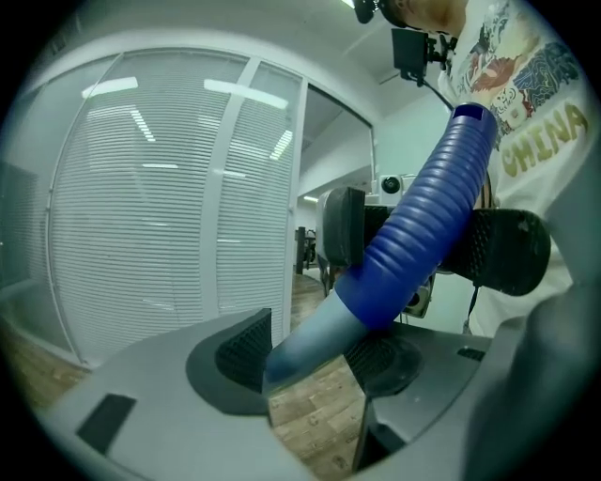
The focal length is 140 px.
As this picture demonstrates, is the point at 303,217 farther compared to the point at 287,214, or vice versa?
the point at 303,217

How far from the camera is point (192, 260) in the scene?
618 mm

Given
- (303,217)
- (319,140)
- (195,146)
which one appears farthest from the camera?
(303,217)

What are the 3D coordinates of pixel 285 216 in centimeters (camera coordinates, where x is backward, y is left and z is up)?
(-87.5, 12.7, 15.3)

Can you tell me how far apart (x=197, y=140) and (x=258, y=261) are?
0.79m

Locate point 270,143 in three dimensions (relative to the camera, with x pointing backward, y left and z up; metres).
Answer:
(-0.793, 0.221, 0.629)

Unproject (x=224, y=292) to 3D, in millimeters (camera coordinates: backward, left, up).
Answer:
(-711, 453, -293)

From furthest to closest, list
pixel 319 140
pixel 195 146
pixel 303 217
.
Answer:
1. pixel 303 217
2. pixel 319 140
3. pixel 195 146

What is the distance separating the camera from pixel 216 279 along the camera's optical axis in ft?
2.25

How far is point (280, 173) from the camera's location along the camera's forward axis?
2.762 ft

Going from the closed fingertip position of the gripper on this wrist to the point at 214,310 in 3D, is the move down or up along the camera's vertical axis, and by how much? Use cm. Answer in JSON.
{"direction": "down", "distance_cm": 34.2}

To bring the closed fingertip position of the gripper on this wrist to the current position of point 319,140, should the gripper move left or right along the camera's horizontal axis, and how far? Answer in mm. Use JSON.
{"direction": "right", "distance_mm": 357}

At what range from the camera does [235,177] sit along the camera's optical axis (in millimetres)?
709

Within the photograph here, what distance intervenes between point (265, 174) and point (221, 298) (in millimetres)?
771

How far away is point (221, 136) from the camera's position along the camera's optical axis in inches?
24.99

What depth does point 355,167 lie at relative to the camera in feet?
7.27

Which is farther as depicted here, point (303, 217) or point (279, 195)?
point (303, 217)

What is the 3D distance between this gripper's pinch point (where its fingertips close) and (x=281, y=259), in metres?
0.79

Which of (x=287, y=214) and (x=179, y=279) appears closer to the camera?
(x=179, y=279)

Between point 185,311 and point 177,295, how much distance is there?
0.10 meters

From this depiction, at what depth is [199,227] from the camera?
632 mm

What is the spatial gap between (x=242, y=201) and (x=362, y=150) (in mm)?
2207

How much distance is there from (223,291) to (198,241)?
0.31 metres

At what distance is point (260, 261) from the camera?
812 millimetres

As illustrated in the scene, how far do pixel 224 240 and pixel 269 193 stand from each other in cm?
37.7

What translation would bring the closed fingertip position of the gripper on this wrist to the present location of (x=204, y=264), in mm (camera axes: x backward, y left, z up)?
(-539, 539, -71)

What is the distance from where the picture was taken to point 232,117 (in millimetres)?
647
